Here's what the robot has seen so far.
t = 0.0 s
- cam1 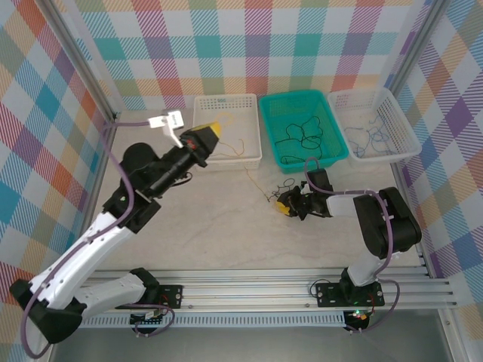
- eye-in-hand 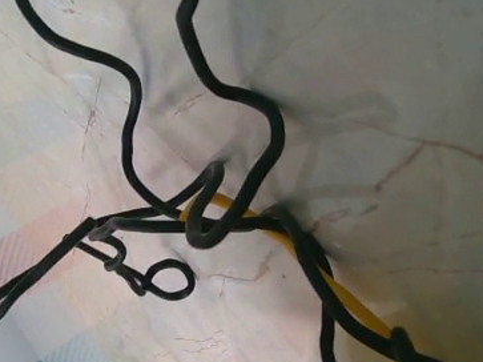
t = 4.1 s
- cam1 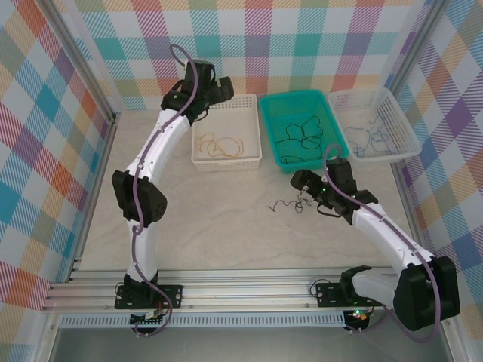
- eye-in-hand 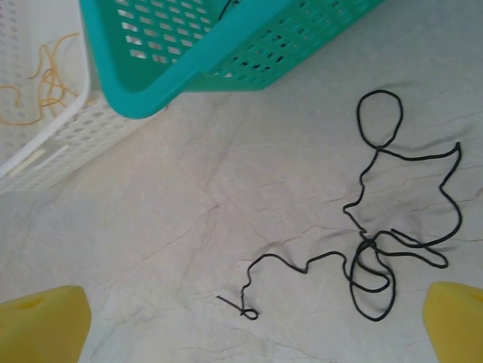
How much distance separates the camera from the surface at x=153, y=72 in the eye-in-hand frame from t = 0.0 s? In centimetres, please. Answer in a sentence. The distance between the camera and the surface at x=153, y=72 in the eye-in-hand frame from t = 0.0 s comes out to 8.8 cm.
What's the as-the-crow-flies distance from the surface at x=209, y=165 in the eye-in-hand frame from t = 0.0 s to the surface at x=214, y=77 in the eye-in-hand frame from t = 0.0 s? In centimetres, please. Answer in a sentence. Measured in 3D, the distance from the surface at x=209, y=165 in the eye-in-hand frame from t = 0.0 s to the surface at x=214, y=77 in the eye-in-hand frame from t = 0.0 s is 2.0 cm.
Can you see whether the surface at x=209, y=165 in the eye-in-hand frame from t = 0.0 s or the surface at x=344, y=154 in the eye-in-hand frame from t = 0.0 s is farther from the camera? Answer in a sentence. For the surface at x=209, y=165 in the eye-in-hand frame from t = 0.0 s versus the surface at x=344, y=154 in the eye-in-hand frame from t = 0.0 s, the deeper object is the surface at x=209, y=165 in the eye-in-hand frame from t = 0.0 s.
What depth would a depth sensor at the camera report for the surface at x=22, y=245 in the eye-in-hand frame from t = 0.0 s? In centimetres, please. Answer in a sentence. The surface at x=22, y=245 in the eye-in-hand frame from t = 0.0 s sits 29.4 cm from the camera.
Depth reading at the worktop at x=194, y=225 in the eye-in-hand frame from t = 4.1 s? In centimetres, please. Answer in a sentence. The depth of the worktop at x=194, y=225 in the eye-in-hand frame from t = 4.1 s is 28.0 cm.
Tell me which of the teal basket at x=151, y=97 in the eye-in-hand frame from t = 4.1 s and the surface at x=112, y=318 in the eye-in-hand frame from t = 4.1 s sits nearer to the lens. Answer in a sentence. Out of the teal basket at x=151, y=97 in the eye-in-hand frame from t = 4.1 s and the surface at x=112, y=318 in the eye-in-hand frame from t = 4.1 s, closest to the camera is the teal basket at x=151, y=97 in the eye-in-hand frame from t = 4.1 s.
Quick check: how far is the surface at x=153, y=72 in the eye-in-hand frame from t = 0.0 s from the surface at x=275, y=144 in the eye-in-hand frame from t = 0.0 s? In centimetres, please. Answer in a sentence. The actual distance between the surface at x=153, y=72 in the eye-in-hand frame from t = 0.0 s and the surface at x=275, y=144 in the eye-in-hand frame from t = 0.0 s is close to 3.1 cm.
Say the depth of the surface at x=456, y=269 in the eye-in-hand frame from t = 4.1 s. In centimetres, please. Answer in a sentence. From where the picture was taken, the surface at x=456, y=269 in the eye-in-hand frame from t = 4.1 s is about 17.0 cm away.
